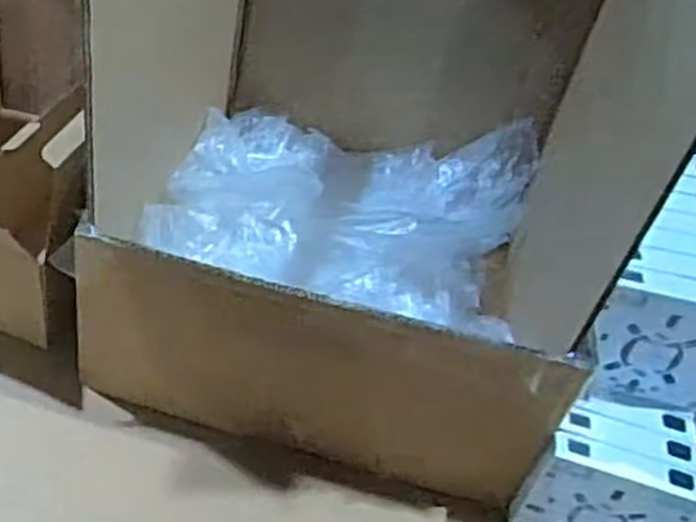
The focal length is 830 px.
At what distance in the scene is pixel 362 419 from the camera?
55.0 centimetres

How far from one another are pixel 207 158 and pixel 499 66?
0.248 meters

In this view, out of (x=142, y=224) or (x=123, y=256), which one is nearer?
(x=123, y=256)

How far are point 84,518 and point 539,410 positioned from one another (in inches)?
11.01

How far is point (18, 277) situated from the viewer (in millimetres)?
540

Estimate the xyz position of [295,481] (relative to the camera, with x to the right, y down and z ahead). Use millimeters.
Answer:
(-39, 145, 562)

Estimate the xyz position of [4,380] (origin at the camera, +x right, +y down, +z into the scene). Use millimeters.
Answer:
(-245, 85, 563)

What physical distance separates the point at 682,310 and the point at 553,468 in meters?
0.119

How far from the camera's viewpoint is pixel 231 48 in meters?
0.693

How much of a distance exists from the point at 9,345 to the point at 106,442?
4.41 inches

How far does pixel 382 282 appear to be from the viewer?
0.602 m

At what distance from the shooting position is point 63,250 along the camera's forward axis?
0.483 m

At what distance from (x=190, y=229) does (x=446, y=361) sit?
220mm

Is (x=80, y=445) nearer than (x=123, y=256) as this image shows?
No

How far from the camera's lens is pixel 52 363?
22.81 inches

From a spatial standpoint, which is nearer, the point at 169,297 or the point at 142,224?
the point at 169,297

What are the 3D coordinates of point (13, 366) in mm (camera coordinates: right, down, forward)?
(-242, 76, 573)

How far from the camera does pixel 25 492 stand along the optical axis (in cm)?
51.0

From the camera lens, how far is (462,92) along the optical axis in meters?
0.701

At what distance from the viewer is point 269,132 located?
71.9 centimetres

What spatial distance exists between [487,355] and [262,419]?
16.3 cm
